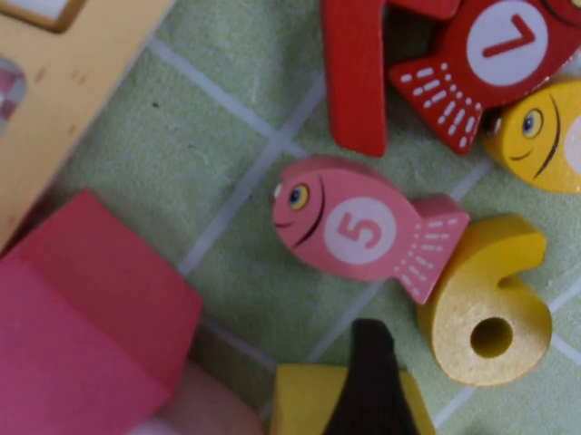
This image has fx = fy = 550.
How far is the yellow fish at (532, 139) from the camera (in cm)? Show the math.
True size ≈ 1.8 cm
Opposite edges: (532, 94), (532, 185)
Apparent size = 185 - 94 = 91 px
Distance from the camera = focal length * true size / apparent size = 550 * 1.8 / 91 = 10.9 cm
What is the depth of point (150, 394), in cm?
9.8
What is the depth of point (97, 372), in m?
0.097
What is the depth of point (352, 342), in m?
0.103
